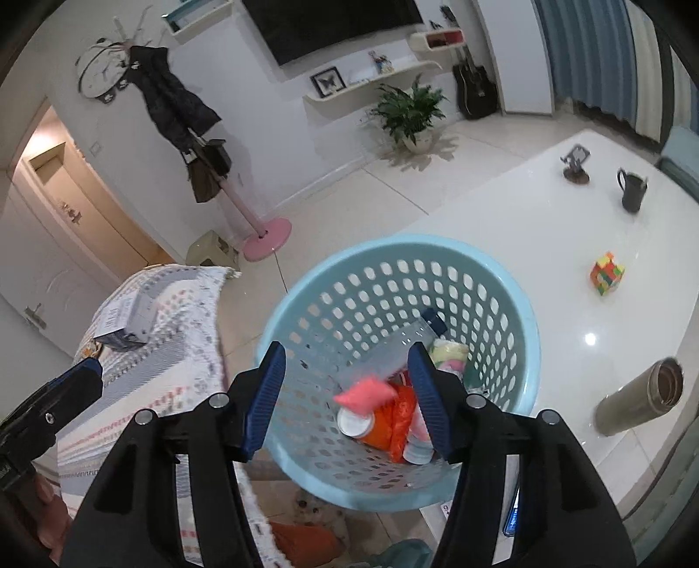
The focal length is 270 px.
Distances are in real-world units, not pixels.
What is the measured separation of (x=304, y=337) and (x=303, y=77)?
1653 mm

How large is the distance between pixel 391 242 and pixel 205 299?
0.213 meters

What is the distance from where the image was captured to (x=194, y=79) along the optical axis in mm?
1017

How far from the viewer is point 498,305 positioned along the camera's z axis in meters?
0.226

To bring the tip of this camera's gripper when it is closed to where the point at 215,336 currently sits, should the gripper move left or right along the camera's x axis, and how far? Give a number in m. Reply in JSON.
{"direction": "left", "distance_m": 0.121}

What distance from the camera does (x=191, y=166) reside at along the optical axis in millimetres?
1129

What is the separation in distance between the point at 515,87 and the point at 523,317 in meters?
2.248

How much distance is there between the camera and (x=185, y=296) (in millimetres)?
256

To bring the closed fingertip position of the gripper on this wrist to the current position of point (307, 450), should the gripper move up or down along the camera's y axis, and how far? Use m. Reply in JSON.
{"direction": "down", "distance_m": 0.125}

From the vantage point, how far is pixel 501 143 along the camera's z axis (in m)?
1.411

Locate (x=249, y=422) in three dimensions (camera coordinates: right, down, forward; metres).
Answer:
(-0.030, 0.042, 0.070)

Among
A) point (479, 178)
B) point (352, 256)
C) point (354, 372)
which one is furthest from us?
point (479, 178)

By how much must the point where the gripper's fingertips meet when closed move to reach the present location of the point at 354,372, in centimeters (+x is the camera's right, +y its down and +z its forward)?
(0.6, 8.4, 21.8)

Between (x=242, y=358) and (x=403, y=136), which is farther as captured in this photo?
(x=403, y=136)

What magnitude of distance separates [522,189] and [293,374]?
0.714 metres

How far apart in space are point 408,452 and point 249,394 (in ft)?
0.990

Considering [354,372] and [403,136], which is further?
[403,136]

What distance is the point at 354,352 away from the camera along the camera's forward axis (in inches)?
15.59

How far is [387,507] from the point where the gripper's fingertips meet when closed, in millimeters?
121

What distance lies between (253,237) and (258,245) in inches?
5.45

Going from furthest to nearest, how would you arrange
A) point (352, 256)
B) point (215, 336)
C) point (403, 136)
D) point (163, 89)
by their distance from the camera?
point (403, 136), point (163, 89), point (352, 256), point (215, 336)

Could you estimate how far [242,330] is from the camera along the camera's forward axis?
128.3 centimetres

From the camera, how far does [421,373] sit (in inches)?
4.00

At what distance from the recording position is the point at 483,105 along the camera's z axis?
5.328ft

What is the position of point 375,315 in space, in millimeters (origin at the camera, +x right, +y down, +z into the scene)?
(38, 45, 376)

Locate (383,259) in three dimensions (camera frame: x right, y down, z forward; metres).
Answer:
(0.040, -0.029, 0.313)

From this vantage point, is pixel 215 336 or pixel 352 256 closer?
pixel 215 336
